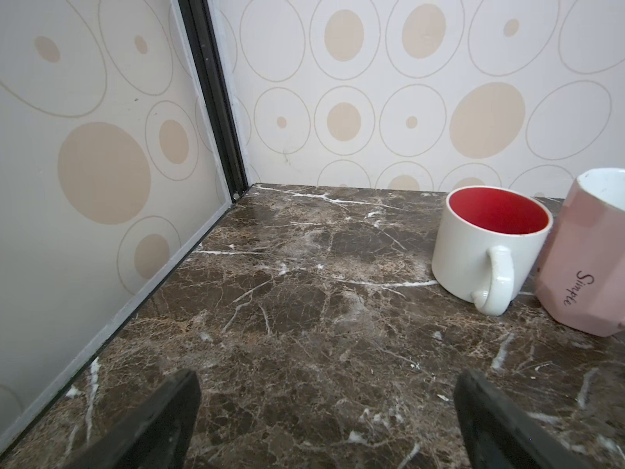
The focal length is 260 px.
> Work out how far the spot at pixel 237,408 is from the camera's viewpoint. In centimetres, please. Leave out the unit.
20
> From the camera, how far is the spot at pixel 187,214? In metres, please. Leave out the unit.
0.44
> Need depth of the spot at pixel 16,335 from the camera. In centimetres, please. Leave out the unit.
24
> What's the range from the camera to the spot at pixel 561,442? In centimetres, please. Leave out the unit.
16
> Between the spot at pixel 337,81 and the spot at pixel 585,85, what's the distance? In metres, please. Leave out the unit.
0.35
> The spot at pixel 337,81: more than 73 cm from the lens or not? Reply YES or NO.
NO
